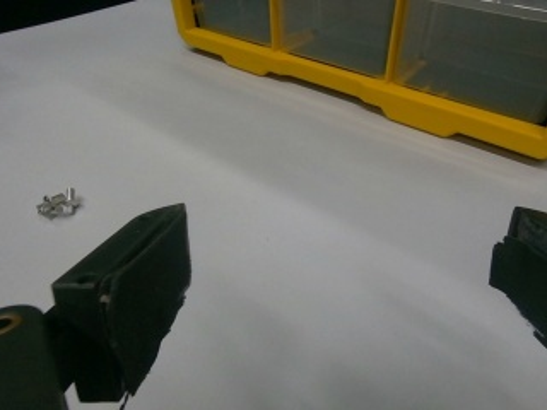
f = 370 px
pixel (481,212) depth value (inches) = 8.5
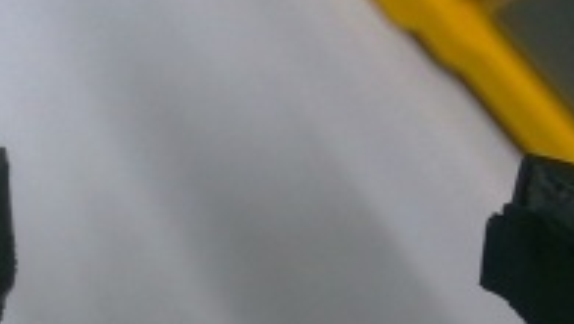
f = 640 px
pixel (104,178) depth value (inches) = 8.2
